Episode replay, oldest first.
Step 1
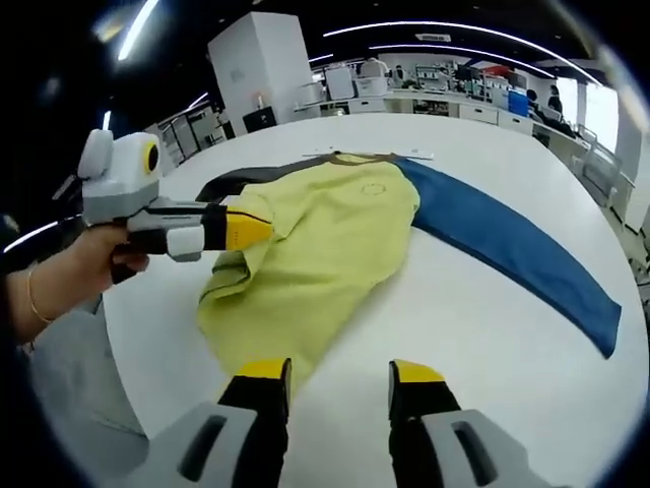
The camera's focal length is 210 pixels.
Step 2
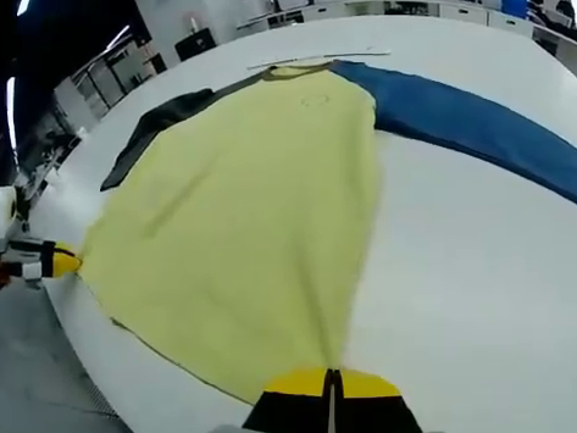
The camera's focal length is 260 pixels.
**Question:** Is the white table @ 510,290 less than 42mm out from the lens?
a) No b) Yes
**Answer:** a

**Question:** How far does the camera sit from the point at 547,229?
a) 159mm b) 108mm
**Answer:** b

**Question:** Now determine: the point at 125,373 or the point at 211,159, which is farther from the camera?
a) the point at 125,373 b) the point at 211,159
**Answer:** b

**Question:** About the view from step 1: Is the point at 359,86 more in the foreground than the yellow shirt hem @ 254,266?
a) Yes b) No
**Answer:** b

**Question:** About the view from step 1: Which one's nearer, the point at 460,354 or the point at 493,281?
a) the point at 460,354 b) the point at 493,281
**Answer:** a

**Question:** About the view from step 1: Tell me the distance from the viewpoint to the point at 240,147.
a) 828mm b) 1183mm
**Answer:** a

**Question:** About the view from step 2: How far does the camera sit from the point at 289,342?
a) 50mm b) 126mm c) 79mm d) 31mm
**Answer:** b

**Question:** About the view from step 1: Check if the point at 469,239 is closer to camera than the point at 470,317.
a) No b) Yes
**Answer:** a

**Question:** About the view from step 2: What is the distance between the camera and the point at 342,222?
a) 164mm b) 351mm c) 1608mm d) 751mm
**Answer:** a

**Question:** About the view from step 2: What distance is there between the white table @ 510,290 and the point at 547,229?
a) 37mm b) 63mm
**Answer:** b

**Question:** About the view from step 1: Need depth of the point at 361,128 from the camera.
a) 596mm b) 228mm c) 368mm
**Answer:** a

